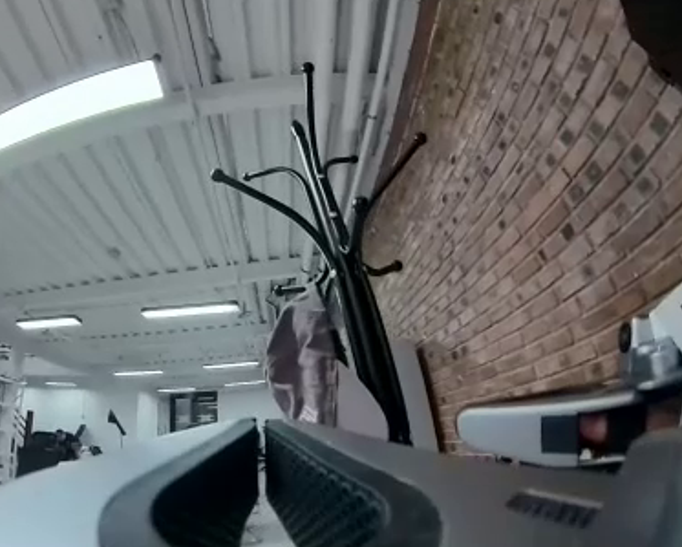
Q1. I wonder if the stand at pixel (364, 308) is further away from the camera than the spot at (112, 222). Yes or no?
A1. No

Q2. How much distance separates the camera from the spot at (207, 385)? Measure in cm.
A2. 354.1

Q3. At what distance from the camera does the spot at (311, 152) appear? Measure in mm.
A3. 515

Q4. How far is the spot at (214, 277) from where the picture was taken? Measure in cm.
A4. 281.2

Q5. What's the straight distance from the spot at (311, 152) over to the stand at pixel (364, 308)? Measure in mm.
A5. 315

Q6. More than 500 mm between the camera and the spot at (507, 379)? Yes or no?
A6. Yes

